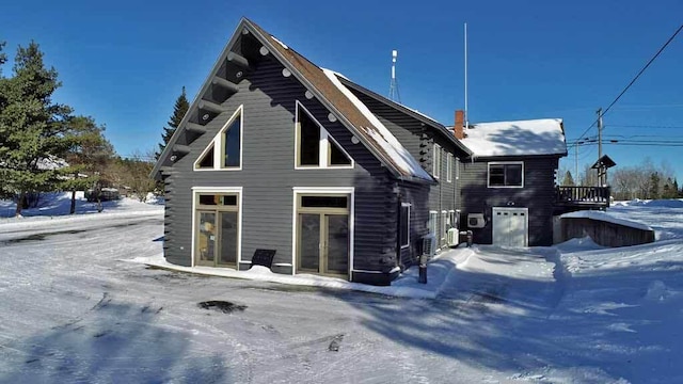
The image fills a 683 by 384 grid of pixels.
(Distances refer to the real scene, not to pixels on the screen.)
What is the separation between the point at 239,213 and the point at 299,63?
5028 mm

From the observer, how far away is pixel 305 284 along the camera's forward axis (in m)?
11.8

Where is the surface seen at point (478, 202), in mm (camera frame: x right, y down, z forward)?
(7413, 548, 24062)

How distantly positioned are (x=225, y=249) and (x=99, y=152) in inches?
1128

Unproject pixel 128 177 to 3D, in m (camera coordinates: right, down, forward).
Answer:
(-23.92, -1.62, 50.00)

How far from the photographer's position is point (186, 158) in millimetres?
14508

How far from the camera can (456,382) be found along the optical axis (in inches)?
208

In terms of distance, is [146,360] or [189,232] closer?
[146,360]

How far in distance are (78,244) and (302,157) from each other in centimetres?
1164

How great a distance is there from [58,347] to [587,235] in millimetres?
21441

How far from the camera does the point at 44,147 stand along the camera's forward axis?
28953 mm

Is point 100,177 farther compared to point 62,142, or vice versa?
point 100,177

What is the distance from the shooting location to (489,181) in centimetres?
2395

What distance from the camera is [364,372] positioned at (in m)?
5.66

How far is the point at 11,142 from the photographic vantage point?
91.5ft

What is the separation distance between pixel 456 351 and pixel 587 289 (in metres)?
5.05

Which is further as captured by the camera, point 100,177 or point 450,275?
point 100,177

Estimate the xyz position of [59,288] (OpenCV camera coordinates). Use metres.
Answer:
(-6.51, 2.23, 10.27)

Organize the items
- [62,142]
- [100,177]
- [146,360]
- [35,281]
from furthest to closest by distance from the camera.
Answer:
1. [100,177]
2. [62,142]
3. [35,281]
4. [146,360]

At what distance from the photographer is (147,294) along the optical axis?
32.8 ft

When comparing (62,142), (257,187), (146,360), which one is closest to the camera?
(146,360)

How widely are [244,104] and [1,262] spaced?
864 cm

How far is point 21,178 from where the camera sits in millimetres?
27141
